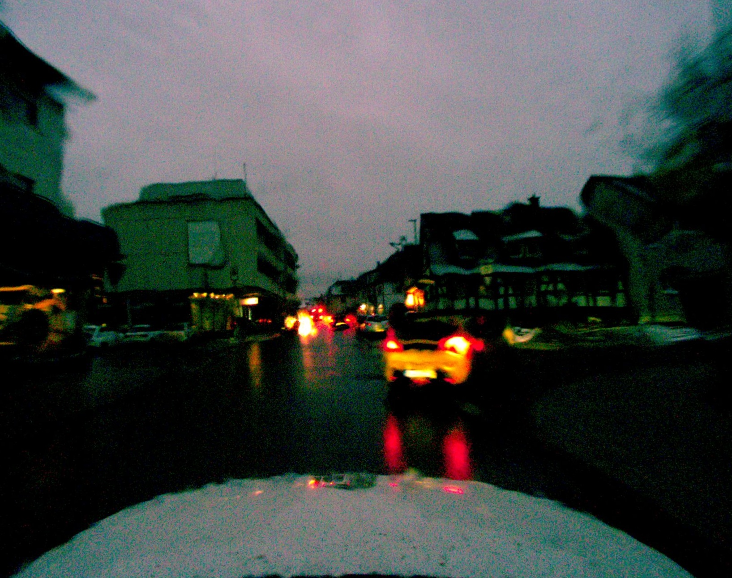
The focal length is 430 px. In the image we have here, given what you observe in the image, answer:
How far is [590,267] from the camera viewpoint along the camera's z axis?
93.8 feet

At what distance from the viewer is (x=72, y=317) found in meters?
12.7

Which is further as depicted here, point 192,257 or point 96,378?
point 192,257

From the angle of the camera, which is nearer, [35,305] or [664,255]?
[35,305]

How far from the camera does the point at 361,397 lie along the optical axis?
302 inches

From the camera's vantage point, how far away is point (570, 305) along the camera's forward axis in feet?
90.5

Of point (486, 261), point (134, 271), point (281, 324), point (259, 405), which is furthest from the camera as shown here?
point (281, 324)

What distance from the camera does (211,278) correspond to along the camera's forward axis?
3554cm

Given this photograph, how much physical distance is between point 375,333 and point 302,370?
613 inches

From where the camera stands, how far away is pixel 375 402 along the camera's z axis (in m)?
7.57

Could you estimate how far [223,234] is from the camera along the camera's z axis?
35.9 metres

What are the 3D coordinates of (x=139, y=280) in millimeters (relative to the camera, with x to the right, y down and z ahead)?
(-19108, -712, 35245)

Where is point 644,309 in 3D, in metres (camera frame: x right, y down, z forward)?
(16.60, 1.28, 27.31)

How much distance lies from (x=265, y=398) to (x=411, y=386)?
2.66 m

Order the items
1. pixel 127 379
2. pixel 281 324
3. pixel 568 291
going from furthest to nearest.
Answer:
pixel 281 324 → pixel 568 291 → pixel 127 379

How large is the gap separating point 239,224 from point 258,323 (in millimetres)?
12066

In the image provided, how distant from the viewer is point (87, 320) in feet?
43.0

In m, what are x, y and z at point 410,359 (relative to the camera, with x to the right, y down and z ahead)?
(0.76, 1.24, 7.76)

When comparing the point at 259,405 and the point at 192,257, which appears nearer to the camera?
the point at 259,405

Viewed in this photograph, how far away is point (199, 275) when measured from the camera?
117 feet

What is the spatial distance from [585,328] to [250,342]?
20.0m

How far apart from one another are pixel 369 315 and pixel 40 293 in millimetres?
18288

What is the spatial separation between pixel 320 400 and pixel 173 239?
32.7 m
